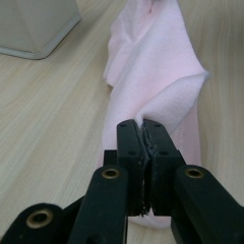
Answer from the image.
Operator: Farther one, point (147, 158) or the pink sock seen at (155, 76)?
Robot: the pink sock seen at (155, 76)
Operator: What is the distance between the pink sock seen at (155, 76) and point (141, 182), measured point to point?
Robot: approx. 8.6 centimeters
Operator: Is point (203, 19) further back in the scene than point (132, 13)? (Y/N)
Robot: Y
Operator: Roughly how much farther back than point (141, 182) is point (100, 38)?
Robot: approx. 21.1 centimeters
